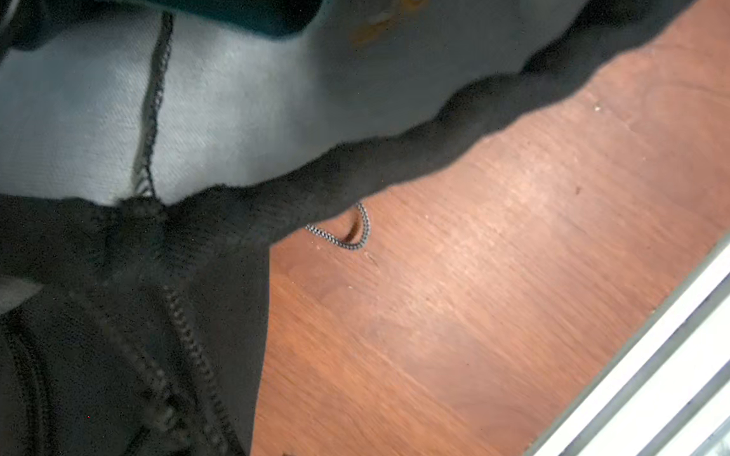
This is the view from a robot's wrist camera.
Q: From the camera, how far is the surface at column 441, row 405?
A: Roughly 247 millimetres.
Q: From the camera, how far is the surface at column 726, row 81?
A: Roughly 245 millimetres.
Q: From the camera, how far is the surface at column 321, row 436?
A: Roughly 239 millimetres.
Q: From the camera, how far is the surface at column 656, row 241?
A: Roughly 251 millimetres.
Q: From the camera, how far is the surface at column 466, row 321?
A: Roughly 243 millimetres.
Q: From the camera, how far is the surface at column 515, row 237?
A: Roughly 241 millimetres.
